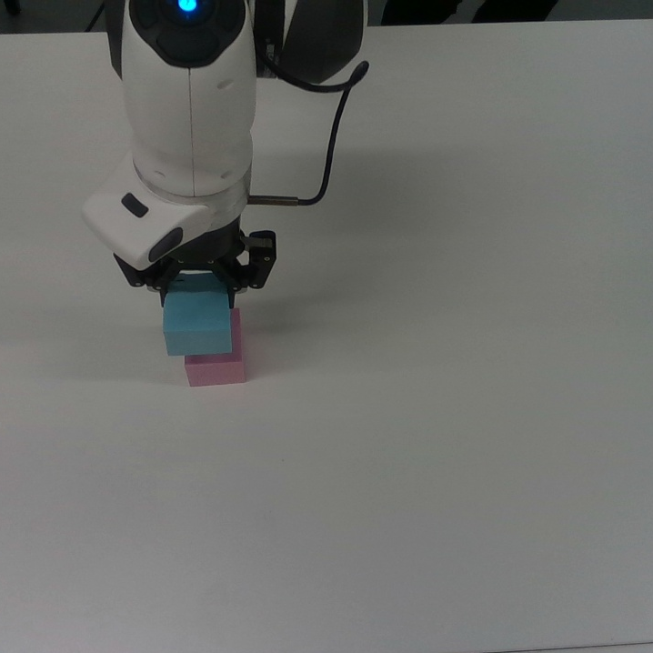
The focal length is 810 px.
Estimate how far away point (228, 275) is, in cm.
72.0
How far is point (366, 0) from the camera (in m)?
0.57
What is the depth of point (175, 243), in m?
0.59
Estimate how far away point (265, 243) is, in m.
0.71
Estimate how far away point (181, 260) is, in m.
0.66
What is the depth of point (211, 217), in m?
0.60
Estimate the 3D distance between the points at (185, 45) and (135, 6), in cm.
3.8
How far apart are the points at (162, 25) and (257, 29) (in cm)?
10.1
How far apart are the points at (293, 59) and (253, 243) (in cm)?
18.0
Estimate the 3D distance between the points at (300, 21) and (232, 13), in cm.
8.1
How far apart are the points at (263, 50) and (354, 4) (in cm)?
7.0
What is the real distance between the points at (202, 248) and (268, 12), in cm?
18.8
